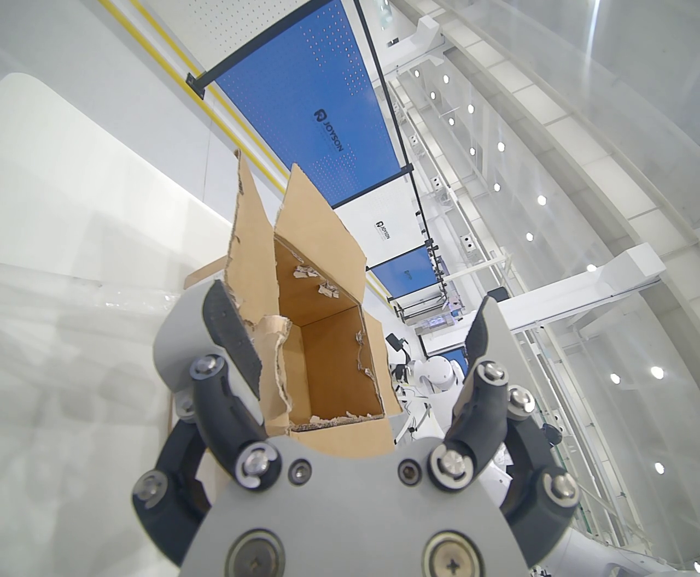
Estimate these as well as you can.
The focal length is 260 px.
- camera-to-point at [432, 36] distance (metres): 7.84
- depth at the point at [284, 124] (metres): 2.03
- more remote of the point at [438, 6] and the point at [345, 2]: point at [438, 6]
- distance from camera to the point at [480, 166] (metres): 8.66
